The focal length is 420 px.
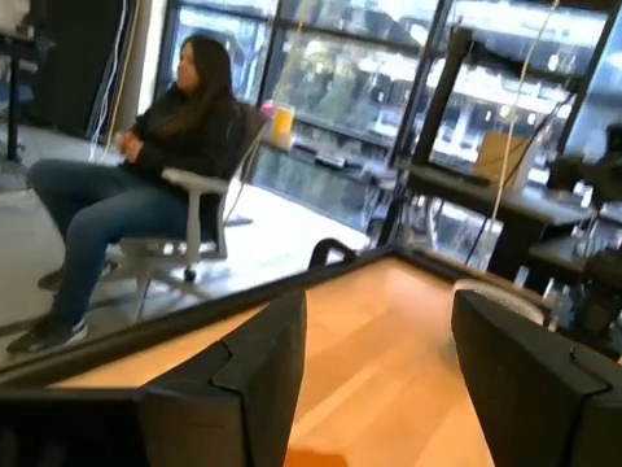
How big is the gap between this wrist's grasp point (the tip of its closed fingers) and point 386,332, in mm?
432

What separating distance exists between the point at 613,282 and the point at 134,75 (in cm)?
442.1

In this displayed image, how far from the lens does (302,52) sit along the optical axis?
371.1 centimetres

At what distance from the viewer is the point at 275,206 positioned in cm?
385.7

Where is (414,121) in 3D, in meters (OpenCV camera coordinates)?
(0.805, -0.872, 3.229)

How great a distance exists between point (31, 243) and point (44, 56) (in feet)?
3.89

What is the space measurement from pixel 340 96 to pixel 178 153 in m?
2.20

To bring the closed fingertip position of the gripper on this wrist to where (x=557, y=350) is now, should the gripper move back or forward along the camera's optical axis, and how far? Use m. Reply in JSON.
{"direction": "back", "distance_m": 0.038}

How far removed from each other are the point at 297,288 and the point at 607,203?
424mm

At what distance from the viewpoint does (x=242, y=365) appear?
2.64 inches

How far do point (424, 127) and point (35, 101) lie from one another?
3836 millimetres

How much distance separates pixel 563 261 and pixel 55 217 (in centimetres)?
170.4

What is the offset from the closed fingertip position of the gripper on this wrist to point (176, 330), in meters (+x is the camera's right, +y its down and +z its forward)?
(-0.146, 0.074, 0.306)

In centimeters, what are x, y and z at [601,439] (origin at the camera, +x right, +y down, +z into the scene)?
(3.6, 2.5, 4.9)

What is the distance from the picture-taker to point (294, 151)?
227.9 cm

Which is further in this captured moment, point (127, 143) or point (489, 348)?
point (127, 143)

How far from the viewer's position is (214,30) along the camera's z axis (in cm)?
420.5

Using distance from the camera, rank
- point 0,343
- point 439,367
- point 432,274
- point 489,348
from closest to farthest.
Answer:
point 489,348, point 439,367, point 432,274, point 0,343

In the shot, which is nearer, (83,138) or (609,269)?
(609,269)

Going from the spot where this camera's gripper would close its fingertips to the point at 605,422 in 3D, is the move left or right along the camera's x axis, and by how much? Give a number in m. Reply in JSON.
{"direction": "right", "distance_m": 0.019}

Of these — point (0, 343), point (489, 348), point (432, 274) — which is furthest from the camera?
point (0, 343)

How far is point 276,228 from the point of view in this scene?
10.800ft

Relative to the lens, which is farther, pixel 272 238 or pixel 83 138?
pixel 83 138

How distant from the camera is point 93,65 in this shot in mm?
3823

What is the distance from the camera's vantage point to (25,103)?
315.0 cm

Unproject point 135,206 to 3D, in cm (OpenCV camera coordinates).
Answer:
(-63.0, -9.6, 154.7)

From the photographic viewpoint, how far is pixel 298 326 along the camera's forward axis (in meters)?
0.09
